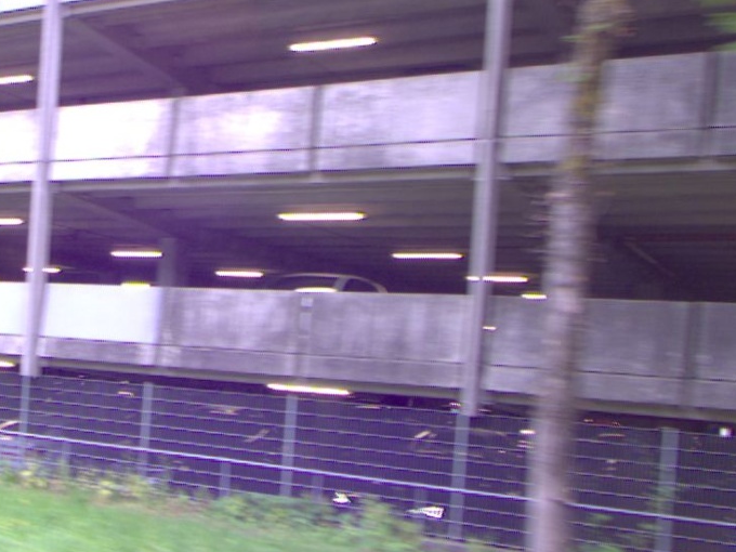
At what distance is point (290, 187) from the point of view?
1643cm

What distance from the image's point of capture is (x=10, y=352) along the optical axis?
17382 millimetres

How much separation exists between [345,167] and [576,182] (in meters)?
5.40

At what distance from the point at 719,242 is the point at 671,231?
1474mm

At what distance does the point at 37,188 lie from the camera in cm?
1733

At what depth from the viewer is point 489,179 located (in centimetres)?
1445

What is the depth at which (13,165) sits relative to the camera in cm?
1775

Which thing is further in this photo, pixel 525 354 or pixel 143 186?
pixel 143 186

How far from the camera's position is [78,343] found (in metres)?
16.9

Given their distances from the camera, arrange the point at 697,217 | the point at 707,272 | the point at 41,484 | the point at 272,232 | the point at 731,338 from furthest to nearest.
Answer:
the point at 707,272, the point at 272,232, the point at 697,217, the point at 41,484, the point at 731,338

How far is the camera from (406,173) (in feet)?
49.9

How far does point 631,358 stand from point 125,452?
7652 millimetres

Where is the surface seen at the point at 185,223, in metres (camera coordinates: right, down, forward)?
(-3.63, -1.02, 21.20)

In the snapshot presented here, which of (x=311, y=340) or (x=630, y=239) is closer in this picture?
(x=311, y=340)

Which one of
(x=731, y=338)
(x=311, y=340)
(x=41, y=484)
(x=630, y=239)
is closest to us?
(x=731, y=338)

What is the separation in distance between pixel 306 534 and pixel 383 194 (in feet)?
21.9

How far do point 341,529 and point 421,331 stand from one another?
281cm

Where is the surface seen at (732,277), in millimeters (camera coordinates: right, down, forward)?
(8224, 140, 26903)

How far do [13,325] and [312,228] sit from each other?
619cm

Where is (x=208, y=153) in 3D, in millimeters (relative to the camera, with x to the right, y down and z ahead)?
(-2444, -1797, 16247)

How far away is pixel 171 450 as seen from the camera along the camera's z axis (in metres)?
15.9

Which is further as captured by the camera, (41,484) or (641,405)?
(41,484)

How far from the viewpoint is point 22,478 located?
16861 millimetres
